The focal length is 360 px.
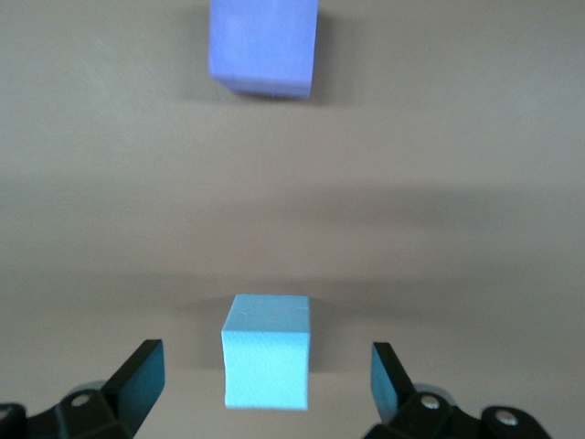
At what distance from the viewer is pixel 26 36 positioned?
0.25 meters

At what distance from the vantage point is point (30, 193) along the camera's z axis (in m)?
0.28

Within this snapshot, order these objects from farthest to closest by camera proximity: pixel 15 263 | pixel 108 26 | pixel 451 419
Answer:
pixel 15 263, pixel 108 26, pixel 451 419

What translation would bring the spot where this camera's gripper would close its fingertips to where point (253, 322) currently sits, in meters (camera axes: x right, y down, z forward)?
(-0.018, 0.012, 0.087)

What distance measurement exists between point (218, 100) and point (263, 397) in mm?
216

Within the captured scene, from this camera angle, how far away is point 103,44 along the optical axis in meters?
0.26

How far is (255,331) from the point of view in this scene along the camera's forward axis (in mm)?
237

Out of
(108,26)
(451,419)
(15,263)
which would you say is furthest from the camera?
(15,263)

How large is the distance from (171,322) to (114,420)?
211 mm

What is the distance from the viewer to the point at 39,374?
315mm

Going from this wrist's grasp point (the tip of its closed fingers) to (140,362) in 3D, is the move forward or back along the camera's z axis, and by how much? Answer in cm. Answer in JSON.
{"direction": "back", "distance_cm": 3.6}

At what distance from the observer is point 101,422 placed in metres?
0.10

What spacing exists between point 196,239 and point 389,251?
15.8 centimetres

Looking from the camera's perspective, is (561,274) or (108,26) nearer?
(108,26)

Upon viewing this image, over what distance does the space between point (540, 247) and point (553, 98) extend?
4.61 inches

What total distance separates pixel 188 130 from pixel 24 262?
0.590ft

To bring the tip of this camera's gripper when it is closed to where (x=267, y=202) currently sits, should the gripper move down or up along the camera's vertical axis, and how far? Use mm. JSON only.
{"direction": "up", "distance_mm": 74}

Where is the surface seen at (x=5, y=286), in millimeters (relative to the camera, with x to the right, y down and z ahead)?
(-245, 56, 297)

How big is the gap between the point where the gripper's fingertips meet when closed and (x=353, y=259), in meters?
0.14

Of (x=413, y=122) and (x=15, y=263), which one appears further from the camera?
(x=15, y=263)

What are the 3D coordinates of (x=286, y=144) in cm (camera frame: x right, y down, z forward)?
(-0.6, -5.8, 27.1)

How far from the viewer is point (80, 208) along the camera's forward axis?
28.2 cm

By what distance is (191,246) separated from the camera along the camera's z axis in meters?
0.29

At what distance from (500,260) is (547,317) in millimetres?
71

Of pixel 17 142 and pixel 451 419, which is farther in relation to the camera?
pixel 17 142

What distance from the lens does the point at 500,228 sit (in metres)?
0.28

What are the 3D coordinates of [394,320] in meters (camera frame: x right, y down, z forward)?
(0.086, 0.086, 0.303)
